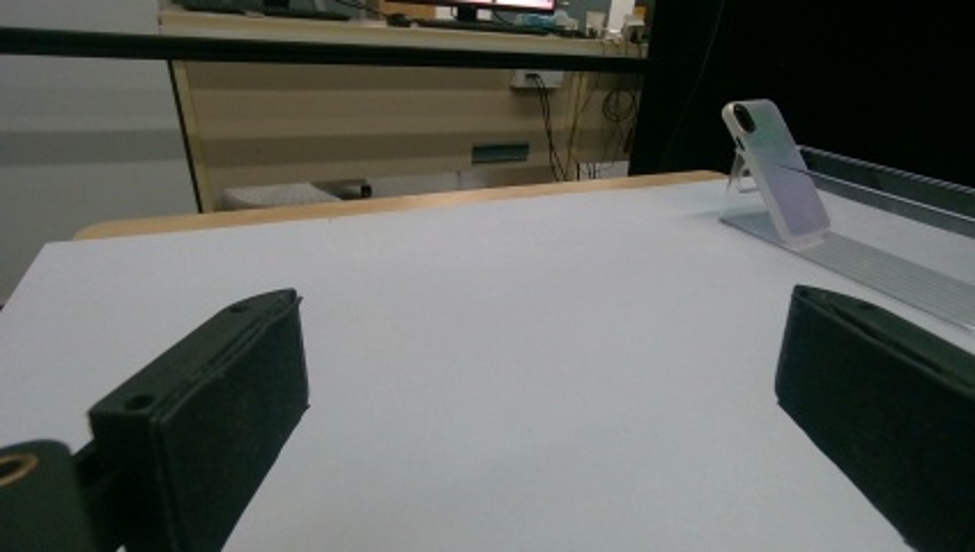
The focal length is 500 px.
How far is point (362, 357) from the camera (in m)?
0.270
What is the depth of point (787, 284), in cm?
39.0
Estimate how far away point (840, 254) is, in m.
0.448
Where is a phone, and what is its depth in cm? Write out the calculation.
Position in the image: (753, 116)
Edge pixels: (744, 101), (812, 242)
Apparent size = √((812 − 744)² + (242 − 101)²) = 157 px
Real size ≈ 15.1 cm
Distance = focal length × real size ÷ apparent size = 500 × 15.1 ÷ 157 = 48.1 cm
